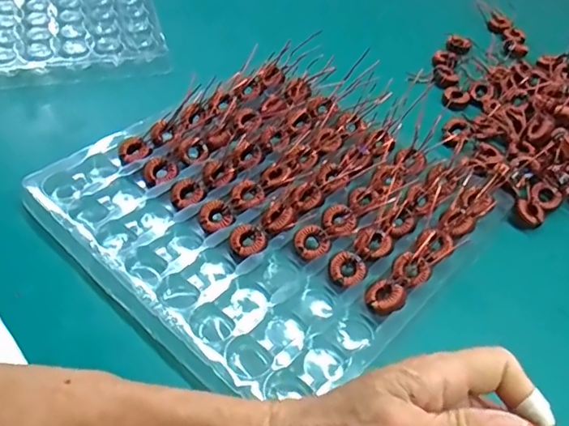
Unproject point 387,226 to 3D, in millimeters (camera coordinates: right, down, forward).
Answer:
(80, 10, 427)

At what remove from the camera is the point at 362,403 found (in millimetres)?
247

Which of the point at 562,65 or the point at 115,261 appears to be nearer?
the point at 115,261

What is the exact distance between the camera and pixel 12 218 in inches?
16.79

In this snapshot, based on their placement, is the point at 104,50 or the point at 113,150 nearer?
the point at 113,150

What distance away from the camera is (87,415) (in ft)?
0.867

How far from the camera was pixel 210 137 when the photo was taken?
0.481 m

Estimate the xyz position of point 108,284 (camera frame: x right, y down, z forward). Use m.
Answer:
(-0.121, 0.049, 0.374)

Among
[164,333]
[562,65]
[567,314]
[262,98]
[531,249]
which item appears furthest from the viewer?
[562,65]

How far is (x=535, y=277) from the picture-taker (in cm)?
42.9

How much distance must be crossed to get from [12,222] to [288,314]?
0.754 ft

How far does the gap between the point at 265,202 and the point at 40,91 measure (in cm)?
26.0

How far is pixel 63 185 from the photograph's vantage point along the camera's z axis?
436mm

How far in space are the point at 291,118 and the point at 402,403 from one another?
1.048ft

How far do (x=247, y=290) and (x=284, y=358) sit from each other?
71mm

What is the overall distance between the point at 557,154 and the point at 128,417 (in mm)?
407

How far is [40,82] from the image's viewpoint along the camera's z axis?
0.533m

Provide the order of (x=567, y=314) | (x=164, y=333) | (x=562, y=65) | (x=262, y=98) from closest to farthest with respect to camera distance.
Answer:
(x=164, y=333) → (x=567, y=314) → (x=262, y=98) → (x=562, y=65)

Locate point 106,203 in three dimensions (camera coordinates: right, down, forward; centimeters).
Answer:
(-13.7, -0.7, 41.9)

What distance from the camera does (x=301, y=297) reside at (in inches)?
15.11

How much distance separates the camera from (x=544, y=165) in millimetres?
490

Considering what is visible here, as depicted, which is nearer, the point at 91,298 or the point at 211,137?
the point at 91,298

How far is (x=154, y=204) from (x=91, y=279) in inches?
3.06
